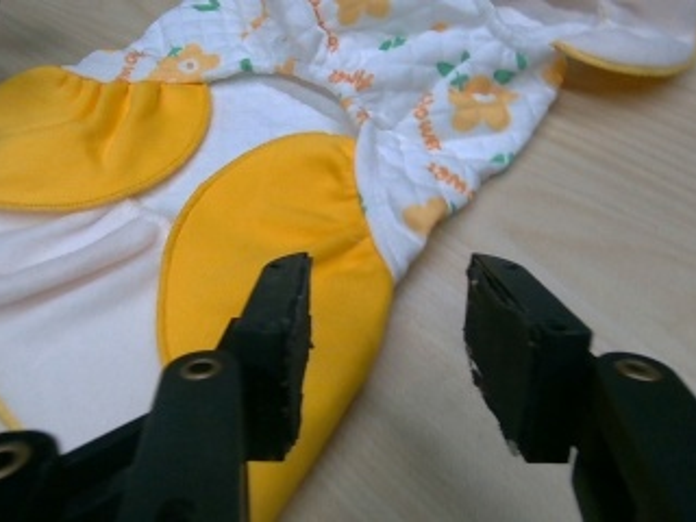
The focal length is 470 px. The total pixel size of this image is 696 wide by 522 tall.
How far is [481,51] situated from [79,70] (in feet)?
0.628

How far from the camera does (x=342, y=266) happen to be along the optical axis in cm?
15.7

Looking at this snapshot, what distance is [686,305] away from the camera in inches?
5.95

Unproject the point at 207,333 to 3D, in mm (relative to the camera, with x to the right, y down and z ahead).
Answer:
(-43, 23, 146)

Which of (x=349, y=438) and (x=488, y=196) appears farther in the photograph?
(x=488, y=196)

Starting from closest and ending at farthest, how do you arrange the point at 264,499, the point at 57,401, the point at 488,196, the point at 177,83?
the point at 264,499 → the point at 57,401 → the point at 488,196 → the point at 177,83

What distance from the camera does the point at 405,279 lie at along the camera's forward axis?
163 mm

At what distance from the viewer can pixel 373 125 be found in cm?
19.3

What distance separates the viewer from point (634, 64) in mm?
202

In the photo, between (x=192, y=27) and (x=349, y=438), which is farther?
(x=192, y=27)

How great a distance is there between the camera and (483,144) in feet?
0.616

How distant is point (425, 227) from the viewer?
0.533 ft

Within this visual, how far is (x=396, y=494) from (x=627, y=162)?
0.498 ft

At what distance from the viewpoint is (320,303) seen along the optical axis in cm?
15.0

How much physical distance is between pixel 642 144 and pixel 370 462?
163 mm

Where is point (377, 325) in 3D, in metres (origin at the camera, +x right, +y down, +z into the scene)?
(0.009, 0.020, 0.145)

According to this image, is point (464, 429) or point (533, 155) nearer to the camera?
point (464, 429)

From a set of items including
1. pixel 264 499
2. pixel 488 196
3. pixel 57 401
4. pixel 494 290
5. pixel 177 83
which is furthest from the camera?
pixel 177 83

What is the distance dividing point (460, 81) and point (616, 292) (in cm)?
10.5

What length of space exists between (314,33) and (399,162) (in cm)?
9.2

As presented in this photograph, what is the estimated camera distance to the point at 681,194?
0.175 meters

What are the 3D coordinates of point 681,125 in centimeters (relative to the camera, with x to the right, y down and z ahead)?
(13.8, -5.6, 19.4)

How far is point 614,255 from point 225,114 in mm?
168
